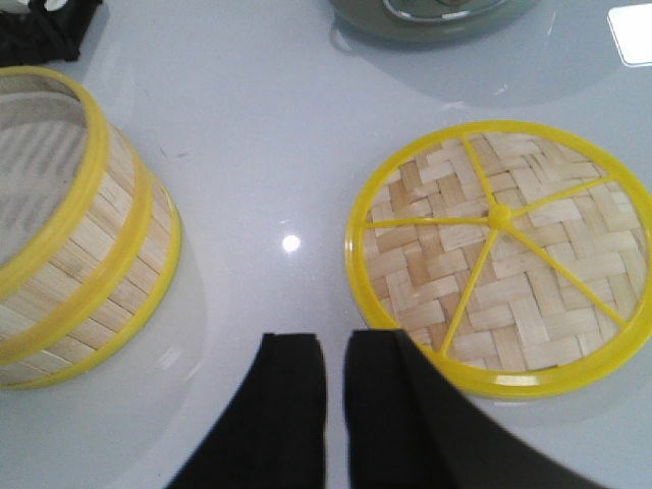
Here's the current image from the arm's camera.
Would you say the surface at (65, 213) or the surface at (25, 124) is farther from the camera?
the surface at (25, 124)
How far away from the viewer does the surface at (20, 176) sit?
37.9cm
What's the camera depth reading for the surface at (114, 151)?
35.1cm
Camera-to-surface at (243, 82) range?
52.1cm
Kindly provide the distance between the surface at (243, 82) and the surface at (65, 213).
27.0cm
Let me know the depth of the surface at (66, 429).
37.0cm
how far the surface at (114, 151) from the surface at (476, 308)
26.7cm
